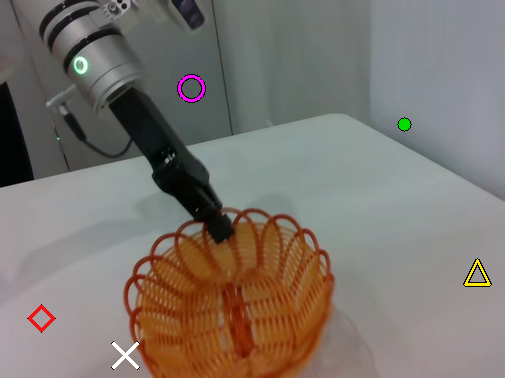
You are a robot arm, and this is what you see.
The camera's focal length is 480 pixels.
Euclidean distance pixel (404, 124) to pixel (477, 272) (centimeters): 35.0
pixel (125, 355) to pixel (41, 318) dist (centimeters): 10.4
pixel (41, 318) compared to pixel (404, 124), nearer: pixel (41, 318)
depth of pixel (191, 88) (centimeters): 201.1
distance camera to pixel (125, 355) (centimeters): 39.8
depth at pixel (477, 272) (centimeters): 45.5
